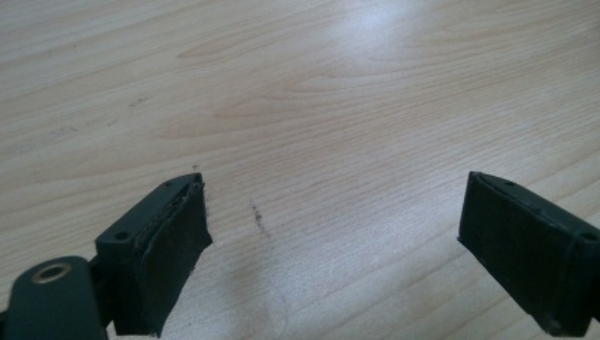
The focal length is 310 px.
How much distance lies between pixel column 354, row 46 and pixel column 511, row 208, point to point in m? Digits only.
0.139

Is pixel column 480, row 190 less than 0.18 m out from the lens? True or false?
True.

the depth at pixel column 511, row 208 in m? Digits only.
0.075

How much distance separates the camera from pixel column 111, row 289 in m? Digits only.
0.061

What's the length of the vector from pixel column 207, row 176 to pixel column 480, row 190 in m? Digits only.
0.113

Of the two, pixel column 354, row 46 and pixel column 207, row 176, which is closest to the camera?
pixel column 207, row 176

